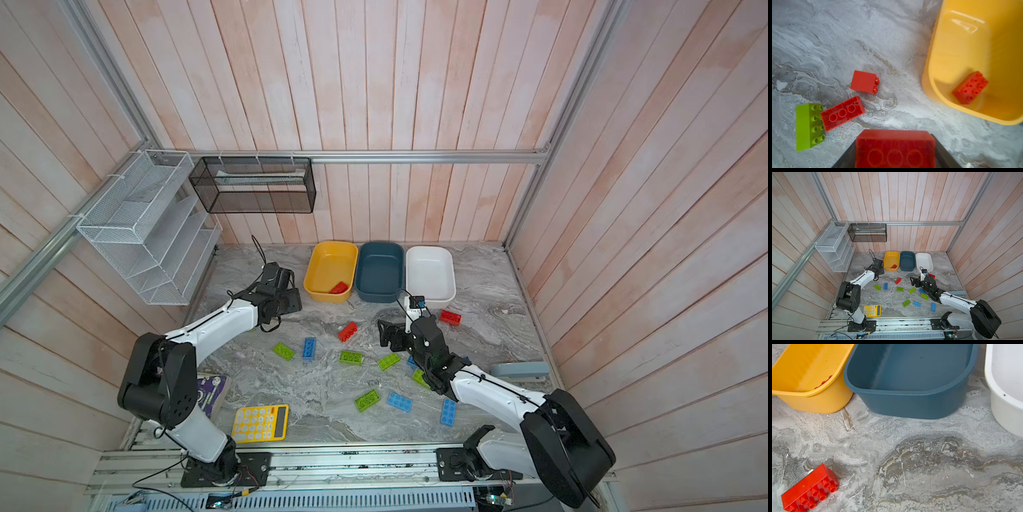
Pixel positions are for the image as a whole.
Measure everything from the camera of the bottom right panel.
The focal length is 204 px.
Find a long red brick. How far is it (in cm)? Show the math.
Pixel: (810, 489)
Edges: (800, 480), (818, 502)
Size in the image = √((818 − 800)² + (502 − 480)²) = 28 px
Actual size ≈ 3.7 cm
Depth = focal length × actual size ÷ size in the image = 204 × 3.7 ÷ 28 = 27.0 cm
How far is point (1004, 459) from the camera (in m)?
0.21
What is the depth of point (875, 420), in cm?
31.3
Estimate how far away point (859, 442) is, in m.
0.30
